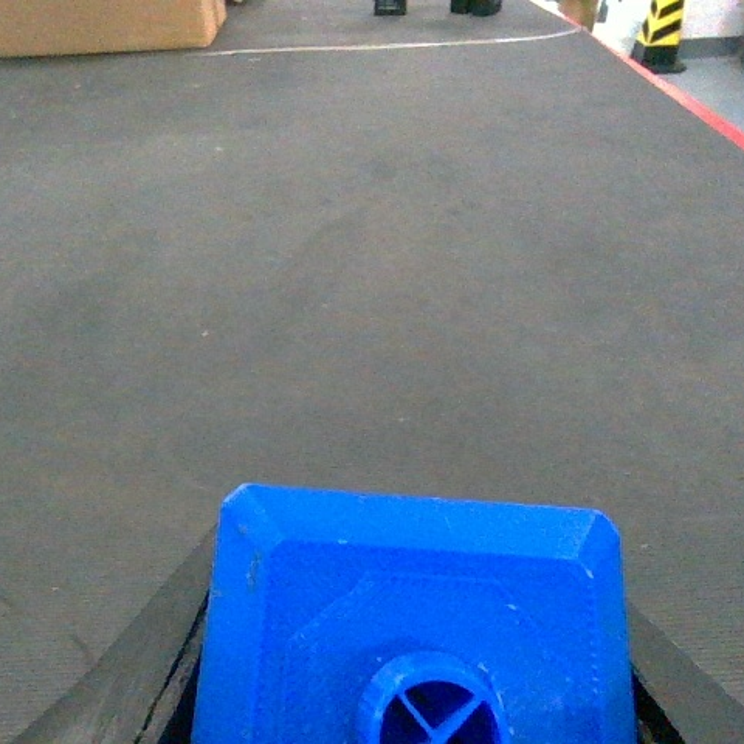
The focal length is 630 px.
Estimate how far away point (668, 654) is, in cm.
7.1
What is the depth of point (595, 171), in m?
0.728
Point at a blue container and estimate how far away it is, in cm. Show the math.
Pixel: (374, 619)
Edges: (208, 614), (623, 614)
Apparent size = 623 - 208 = 415 px
True size ≈ 4.6 cm
Depth = focal length · true size / apparent size = 630 · 4.6 / 415 = 7.0 cm
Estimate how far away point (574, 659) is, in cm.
6.5
